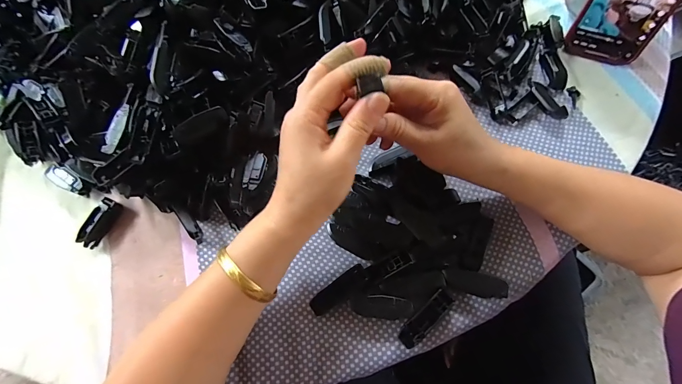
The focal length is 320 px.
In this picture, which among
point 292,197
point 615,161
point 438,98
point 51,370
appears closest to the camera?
point 292,197

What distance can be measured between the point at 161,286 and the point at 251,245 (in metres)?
0.14

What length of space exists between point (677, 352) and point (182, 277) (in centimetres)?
39.9

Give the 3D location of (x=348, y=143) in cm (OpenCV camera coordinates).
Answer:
(0.5, -3.1, 20.4)

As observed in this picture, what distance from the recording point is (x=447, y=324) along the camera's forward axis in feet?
0.89

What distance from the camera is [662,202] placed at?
0.25 meters

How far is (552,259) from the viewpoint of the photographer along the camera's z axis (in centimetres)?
28.7

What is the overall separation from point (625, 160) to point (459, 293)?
221mm

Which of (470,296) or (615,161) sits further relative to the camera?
(615,161)

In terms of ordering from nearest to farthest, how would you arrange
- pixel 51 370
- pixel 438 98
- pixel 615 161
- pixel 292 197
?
pixel 292 197, pixel 438 98, pixel 51 370, pixel 615 161

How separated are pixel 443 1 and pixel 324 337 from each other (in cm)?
36.4

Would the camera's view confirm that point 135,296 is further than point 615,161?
No

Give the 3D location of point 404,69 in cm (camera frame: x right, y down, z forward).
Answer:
(7.2, -13.9, 35.9)

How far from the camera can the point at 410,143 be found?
0.24 metres

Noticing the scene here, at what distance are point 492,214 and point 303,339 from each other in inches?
8.23

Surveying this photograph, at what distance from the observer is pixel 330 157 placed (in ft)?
0.66

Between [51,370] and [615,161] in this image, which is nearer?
[51,370]

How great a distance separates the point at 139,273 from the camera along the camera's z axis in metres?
0.29

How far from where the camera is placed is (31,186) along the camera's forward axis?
33.3cm

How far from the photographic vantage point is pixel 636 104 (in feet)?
1.12

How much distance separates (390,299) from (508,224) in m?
0.14

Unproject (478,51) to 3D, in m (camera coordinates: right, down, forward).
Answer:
(0.151, -0.155, 0.348)

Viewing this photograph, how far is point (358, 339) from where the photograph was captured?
26.9cm
